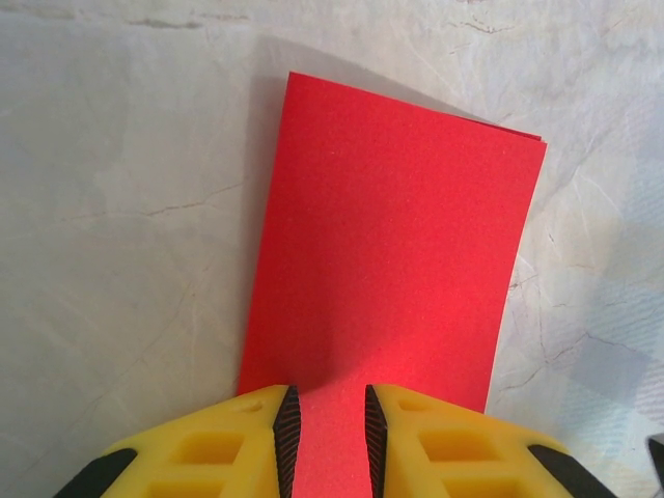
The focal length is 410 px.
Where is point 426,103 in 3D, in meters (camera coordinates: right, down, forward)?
(0.023, -0.033, 0.092)

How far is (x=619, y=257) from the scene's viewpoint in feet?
0.620

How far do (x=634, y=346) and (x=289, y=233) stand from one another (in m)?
0.259

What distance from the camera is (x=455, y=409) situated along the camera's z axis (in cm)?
7.4

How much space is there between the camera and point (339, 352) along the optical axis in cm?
9.8

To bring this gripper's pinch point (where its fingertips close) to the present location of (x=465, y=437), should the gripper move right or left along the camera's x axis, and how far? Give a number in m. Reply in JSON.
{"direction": "right", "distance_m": 0.023}

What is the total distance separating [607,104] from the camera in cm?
14.1

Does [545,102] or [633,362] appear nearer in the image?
[545,102]

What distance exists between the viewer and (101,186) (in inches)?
2.35

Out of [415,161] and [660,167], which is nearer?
[415,161]

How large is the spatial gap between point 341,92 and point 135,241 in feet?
0.150

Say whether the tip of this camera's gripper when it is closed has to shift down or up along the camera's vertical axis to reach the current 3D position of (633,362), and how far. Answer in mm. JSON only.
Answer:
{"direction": "down", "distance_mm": 35}

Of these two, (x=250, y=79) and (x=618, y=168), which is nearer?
(x=250, y=79)

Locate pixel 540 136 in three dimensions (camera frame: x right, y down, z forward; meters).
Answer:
(0.064, -0.034, 0.121)

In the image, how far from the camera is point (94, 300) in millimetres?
64

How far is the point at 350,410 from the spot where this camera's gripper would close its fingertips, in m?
0.015

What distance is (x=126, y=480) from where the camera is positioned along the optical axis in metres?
0.055

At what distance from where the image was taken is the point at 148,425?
0.245ft

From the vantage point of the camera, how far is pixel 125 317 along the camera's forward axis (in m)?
0.067

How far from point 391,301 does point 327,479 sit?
5.1cm

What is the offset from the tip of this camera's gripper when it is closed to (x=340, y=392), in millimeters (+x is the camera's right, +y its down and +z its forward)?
(3, 0, 9)

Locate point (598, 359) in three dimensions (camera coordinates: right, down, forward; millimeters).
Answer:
(142, 57, 211)

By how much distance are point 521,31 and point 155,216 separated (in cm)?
10.1

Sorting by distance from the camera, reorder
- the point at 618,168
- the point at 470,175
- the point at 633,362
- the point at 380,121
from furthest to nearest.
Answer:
the point at 633,362 > the point at 618,168 > the point at 470,175 > the point at 380,121

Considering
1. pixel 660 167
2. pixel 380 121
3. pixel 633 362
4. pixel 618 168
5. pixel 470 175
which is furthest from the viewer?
pixel 633 362

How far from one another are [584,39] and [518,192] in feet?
0.167

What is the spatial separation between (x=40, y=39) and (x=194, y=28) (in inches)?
0.80
